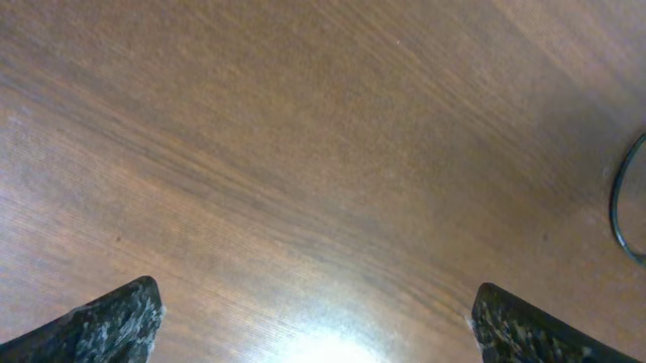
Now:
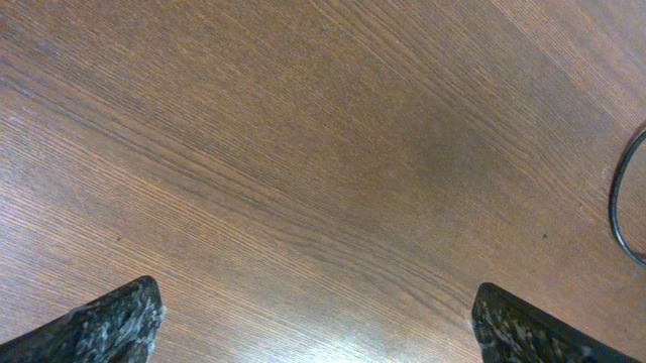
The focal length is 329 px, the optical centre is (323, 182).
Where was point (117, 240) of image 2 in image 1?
[117, 241]
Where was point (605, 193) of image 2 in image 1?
[606, 193]
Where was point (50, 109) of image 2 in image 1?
[50, 109]
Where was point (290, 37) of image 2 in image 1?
[290, 38]
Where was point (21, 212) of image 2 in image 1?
[20, 213]
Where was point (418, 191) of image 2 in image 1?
[418, 191]
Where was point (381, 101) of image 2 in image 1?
[381, 101]
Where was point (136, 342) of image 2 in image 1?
on the gripper
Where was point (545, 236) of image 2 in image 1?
[546, 237]
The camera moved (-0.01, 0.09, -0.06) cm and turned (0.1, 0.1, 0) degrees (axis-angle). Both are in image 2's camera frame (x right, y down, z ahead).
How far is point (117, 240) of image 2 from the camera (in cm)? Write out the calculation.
Match in image 1: (117, 241)
Lens distortion: small
Corrected for the turn = (117, 241) rotated by (-0.1, -0.1, 0) degrees = (116, 242)
Parallax in y = 242 - 240 = 2 px, too small to triangulate
Depth by eye ~ 23.6 cm
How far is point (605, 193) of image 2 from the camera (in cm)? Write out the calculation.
Match in image 1: (606, 193)
Lens distortion: small
Corrected for the turn = (606, 193) rotated by (-0.1, -0.1, 0) degrees = (605, 194)
Parallax in y = 194 - 193 = 1 px, too small to triangulate
Depth by eye ~ 35.8 cm
